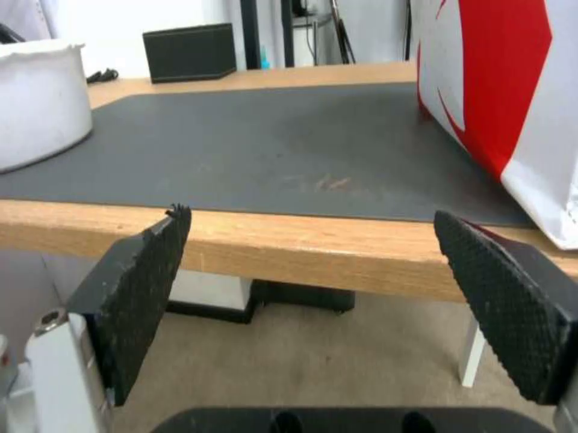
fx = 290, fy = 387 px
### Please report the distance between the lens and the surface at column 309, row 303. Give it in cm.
Roughly 128.8 cm.

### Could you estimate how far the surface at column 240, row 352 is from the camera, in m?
Roughly 1.147 m.

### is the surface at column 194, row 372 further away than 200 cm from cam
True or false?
False.

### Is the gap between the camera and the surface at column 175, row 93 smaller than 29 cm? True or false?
False.

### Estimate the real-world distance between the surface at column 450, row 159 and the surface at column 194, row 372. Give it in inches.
Roughly 42.7 in.

